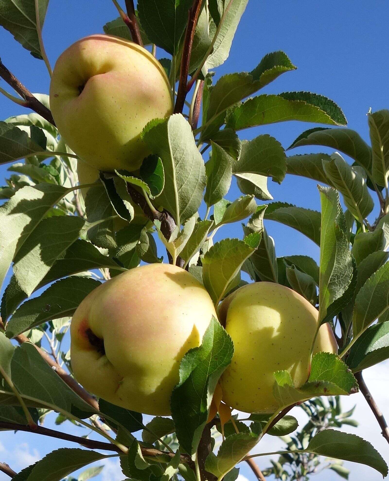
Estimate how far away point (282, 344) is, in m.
0.610
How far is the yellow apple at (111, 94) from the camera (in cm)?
64.9
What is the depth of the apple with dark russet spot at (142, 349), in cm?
59.9
